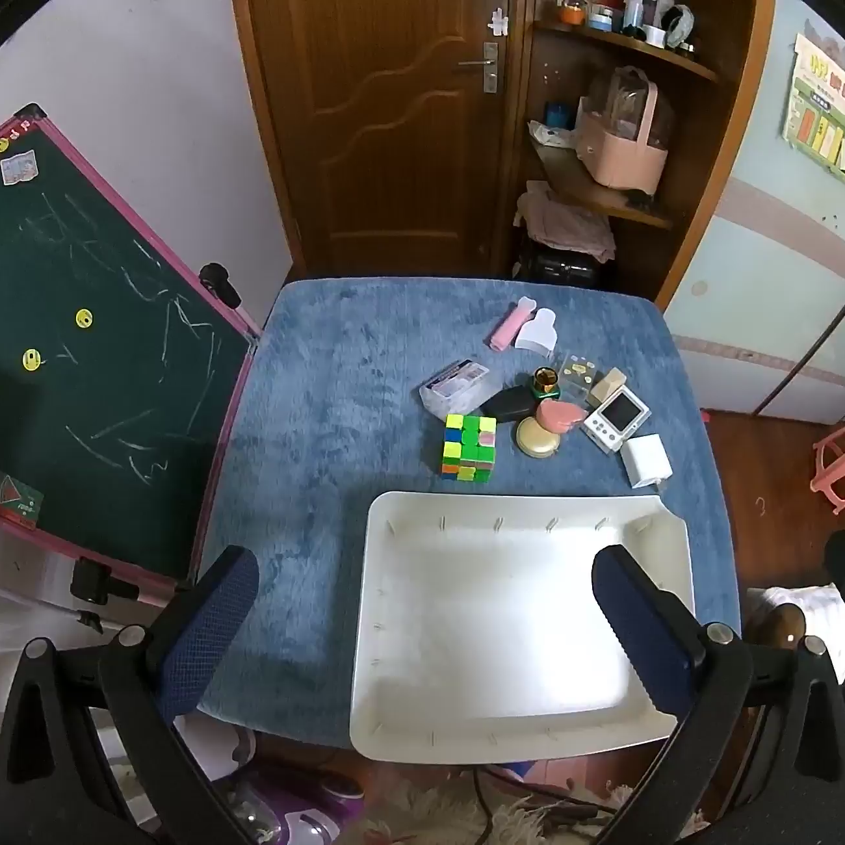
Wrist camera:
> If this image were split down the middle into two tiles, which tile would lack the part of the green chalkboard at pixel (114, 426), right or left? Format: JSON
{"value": "right"}
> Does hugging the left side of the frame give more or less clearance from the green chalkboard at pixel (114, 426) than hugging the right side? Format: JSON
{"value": "less"}
